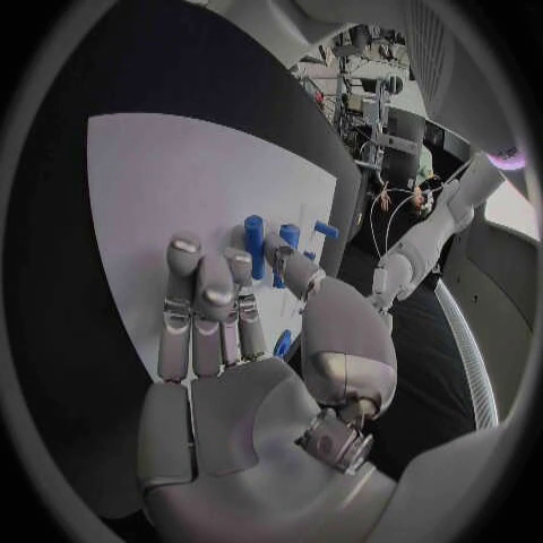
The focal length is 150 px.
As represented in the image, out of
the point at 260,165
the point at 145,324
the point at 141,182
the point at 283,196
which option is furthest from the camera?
the point at 283,196

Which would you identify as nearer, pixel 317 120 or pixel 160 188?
pixel 160 188

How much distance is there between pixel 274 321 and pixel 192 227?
0.21 metres

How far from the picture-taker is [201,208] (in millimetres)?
104

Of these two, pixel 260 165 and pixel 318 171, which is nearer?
pixel 260 165

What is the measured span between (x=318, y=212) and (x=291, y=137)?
5.53 inches

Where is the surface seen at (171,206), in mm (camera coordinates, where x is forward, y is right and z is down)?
(86, -64, -34)

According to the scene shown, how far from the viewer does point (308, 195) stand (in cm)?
22.0

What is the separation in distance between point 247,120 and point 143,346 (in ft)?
0.58

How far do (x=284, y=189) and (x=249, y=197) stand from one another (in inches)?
2.21

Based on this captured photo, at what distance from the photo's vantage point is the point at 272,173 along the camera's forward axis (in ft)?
0.48

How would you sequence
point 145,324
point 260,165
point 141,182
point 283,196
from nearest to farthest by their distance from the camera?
point 141,182 → point 145,324 → point 260,165 → point 283,196

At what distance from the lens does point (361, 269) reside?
202.4 centimetres

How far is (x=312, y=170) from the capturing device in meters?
0.21

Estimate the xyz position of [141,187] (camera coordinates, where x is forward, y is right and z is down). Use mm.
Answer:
(67, -75, -40)

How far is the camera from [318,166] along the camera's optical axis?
8.83 inches

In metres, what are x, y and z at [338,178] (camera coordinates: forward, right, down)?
(0.320, 0.175, -0.180)

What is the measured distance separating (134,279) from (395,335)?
163.6 centimetres

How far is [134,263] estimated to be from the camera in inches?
2.98

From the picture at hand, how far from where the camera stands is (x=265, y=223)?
16.5 centimetres

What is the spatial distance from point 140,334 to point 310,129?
0.890 feet

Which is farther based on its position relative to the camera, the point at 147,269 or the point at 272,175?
the point at 272,175

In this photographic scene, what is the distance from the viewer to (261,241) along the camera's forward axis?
136mm
